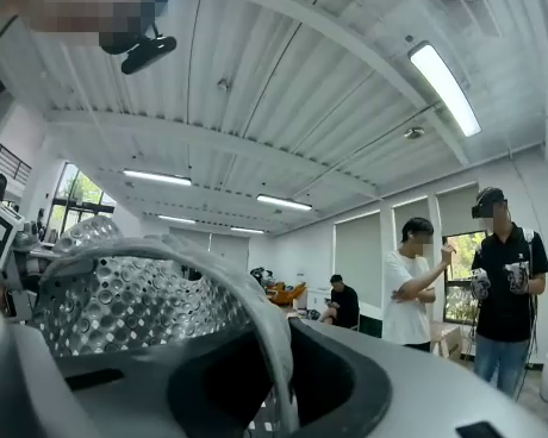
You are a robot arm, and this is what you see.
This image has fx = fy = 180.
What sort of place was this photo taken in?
It was taken indoors, in a large white-walled room that looks like a workshop or lab.

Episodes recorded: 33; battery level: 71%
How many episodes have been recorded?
33 episodes

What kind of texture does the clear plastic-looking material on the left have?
It is covered in rounded bumps, like bubble wrap.

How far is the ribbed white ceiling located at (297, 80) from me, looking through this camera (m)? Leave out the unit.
1.40

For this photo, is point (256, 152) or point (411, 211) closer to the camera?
point (256, 152)

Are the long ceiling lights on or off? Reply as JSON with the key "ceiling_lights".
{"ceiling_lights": "on"}

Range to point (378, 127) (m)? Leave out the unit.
1.79

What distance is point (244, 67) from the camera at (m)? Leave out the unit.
1.30

